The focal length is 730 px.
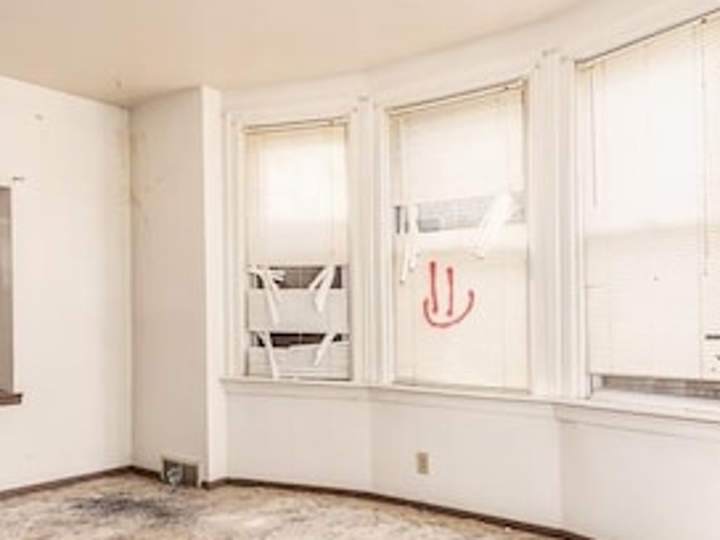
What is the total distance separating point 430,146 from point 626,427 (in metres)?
1.86

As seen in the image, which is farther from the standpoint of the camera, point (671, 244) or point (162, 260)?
point (162, 260)

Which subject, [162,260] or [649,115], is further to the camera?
[162,260]

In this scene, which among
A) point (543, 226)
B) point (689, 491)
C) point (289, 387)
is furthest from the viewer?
point (289, 387)

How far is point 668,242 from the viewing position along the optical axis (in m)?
3.39

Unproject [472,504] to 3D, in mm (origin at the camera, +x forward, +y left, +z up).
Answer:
(4035, -592, -1289)

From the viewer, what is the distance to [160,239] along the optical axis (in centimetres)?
488

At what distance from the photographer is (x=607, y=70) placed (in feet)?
12.1

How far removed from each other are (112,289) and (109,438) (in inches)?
41.0

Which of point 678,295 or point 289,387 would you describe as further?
point 289,387

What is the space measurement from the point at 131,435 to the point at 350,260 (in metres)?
2.08

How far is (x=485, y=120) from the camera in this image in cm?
411

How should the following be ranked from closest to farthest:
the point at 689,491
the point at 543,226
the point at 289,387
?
the point at 689,491 → the point at 543,226 → the point at 289,387

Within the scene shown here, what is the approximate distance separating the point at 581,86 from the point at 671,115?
0.51 metres

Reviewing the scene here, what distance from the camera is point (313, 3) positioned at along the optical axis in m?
3.55

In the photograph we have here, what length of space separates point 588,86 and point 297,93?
5.93ft

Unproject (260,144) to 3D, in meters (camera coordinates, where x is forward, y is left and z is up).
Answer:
(4.82, 0.68, 0.83)

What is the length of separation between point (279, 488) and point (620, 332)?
2.32 m

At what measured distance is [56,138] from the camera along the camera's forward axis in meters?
4.66

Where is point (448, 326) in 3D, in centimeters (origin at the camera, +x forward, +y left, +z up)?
(420, -48, -33)

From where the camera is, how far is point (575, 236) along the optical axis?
371 centimetres

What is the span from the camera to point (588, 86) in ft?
12.3

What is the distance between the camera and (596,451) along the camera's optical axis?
359cm
